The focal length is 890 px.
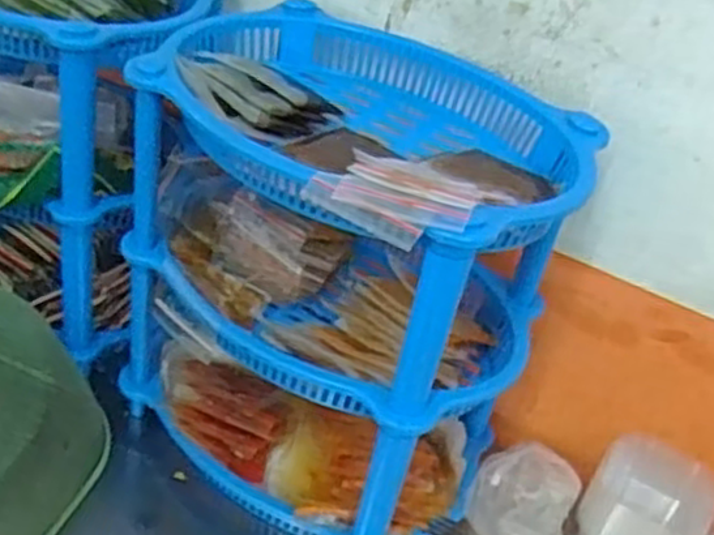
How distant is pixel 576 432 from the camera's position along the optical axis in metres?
0.735

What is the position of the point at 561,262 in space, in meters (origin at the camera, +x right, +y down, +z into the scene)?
(0.146, -0.004, 0.673)

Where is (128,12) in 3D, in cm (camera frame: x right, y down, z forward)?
(-16.6, -18.5, 62.5)

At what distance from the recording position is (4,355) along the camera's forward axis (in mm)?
538

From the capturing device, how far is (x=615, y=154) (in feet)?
2.044

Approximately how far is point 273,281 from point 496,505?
22.6 centimetres

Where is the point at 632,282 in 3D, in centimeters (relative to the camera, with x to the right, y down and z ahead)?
(18.9, 1.0, 65.5)

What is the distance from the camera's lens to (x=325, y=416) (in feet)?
2.386

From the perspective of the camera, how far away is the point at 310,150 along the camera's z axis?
56.8 centimetres

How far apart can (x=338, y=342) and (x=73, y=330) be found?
25.4 cm

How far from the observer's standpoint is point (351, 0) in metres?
0.664

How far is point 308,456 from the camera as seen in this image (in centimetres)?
72.2

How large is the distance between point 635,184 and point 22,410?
1.410 feet

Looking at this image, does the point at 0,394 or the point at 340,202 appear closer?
the point at 340,202

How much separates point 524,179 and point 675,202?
123 mm

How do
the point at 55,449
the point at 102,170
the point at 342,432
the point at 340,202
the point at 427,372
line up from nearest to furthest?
the point at 340,202 < the point at 427,372 < the point at 55,449 < the point at 102,170 < the point at 342,432

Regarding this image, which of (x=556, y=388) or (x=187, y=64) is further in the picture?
(x=556, y=388)

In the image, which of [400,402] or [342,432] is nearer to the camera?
[400,402]

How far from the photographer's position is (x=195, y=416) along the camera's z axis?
0.695 meters

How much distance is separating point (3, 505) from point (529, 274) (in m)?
0.385

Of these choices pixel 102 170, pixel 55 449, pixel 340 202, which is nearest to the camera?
pixel 340 202

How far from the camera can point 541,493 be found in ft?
2.180

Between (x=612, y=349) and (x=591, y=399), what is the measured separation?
0.051 m
